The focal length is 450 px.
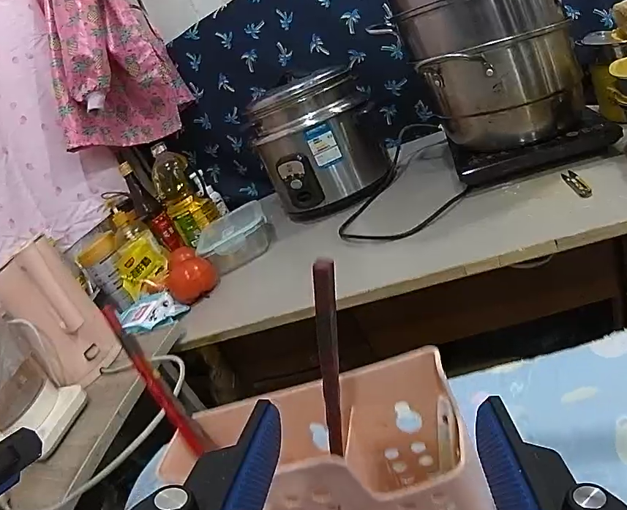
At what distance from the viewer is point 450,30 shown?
23.17 inches

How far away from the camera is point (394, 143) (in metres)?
1.104

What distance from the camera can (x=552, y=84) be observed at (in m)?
0.590

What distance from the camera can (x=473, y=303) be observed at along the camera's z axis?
65.9 cm

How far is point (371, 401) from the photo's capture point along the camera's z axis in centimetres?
25.8

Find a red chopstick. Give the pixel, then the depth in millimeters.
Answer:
[155, 385], 293 millimeters

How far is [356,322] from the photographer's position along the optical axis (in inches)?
29.01

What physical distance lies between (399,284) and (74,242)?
847 mm

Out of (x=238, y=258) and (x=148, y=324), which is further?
(x=238, y=258)

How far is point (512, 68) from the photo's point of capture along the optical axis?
0.578 m

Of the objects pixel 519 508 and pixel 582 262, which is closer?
pixel 519 508

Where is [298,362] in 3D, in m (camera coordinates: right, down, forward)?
(-0.030, 0.195, 0.817)

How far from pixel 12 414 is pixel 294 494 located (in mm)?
556

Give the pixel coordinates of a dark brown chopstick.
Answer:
(328,349)

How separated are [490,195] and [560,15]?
0.317 metres

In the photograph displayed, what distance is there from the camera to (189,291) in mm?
798

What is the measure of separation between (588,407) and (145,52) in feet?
3.685

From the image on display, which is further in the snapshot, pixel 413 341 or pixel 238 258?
pixel 238 258

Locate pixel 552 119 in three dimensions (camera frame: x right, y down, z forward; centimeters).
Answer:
(36.3, -22.1, 61.8)

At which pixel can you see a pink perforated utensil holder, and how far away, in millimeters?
(374,503), 211 millimeters
